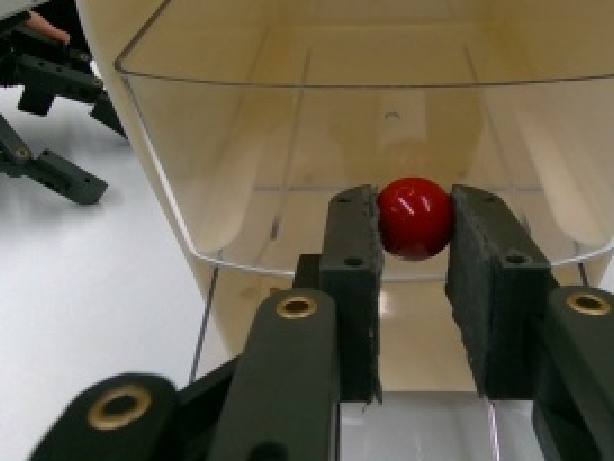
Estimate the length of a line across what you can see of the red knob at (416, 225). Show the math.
Real size ≈ 1.8 cm
Edge pixels: (416, 178), (416, 259)
Size in pixels = 259 - 178 = 81 px
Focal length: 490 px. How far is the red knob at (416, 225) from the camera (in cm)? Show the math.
Distance from the camera = focal length × real size / size in pixels = 490 × 1.8 / 81 = 10.9 cm
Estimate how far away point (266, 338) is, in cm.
6.3
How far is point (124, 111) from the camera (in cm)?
11.6
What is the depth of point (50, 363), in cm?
23.0
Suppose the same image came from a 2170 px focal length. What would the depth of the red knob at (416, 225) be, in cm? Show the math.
Distance from the camera = focal length × real size / size in pixels = 2170 × 1.8 / 81 = 48.2 cm
